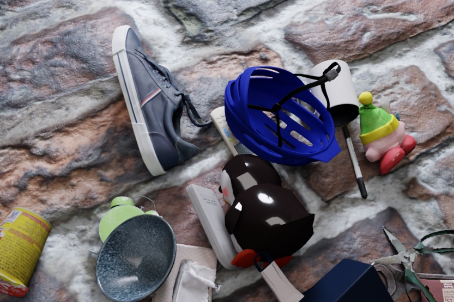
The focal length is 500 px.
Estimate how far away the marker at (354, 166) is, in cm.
92.1
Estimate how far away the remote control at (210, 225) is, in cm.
81.1
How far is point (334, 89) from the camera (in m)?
0.900
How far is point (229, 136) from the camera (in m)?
0.903
